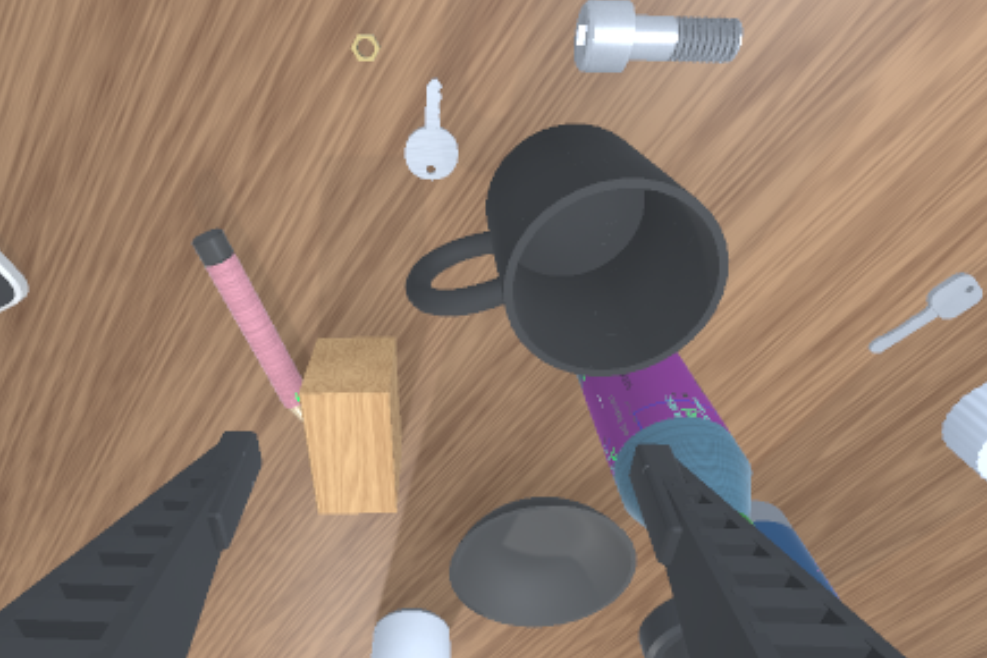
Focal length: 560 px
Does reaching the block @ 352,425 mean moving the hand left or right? left
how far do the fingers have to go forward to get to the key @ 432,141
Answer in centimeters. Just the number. 15.5
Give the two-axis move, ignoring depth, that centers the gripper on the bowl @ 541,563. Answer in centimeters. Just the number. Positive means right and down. [+5.8, +25.4]
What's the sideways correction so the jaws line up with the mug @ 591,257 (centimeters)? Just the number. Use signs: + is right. +6.4
